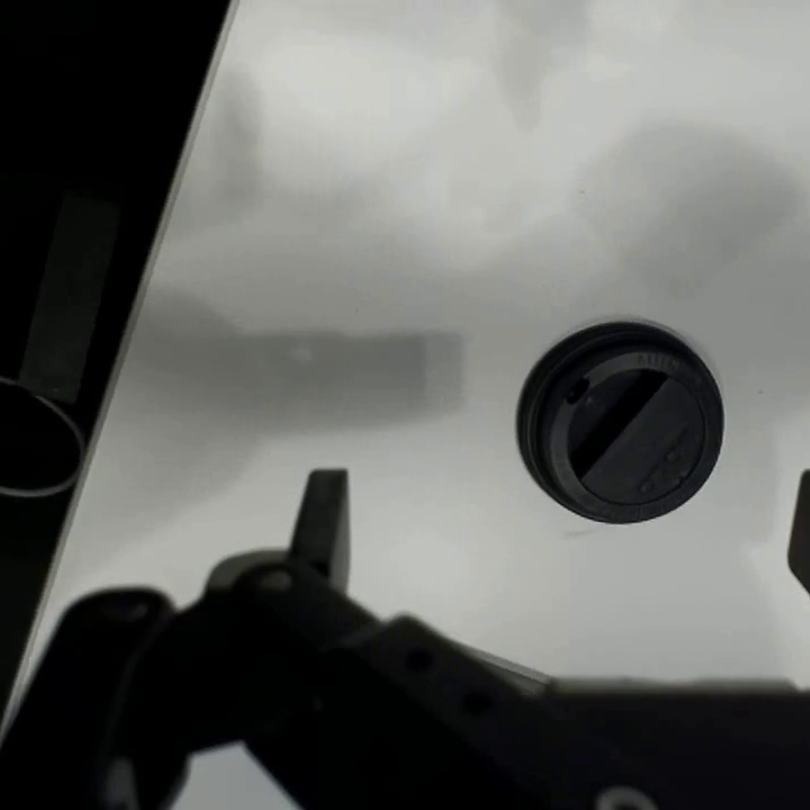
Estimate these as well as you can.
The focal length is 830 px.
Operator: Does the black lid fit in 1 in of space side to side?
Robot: No.
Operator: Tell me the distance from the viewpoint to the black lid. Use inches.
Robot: 11.9
